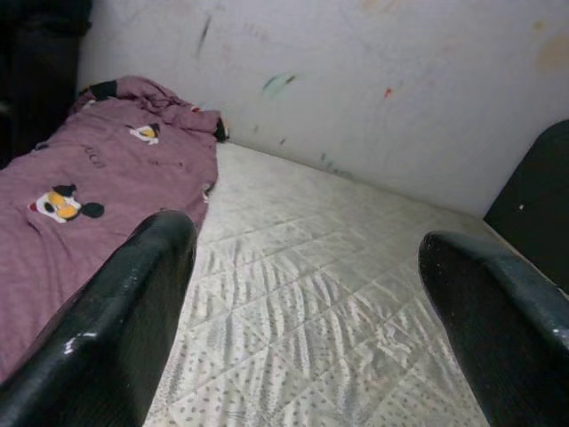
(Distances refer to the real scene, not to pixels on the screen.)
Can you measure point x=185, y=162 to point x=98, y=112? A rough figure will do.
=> It's about 36 cm.
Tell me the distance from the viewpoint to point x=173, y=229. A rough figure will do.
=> 9 cm or so.
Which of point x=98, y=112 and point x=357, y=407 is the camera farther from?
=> Point x=98, y=112 is further.
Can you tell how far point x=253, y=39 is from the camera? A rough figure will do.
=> About 131 cm from the camera.
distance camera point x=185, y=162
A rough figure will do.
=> Around 106 cm.
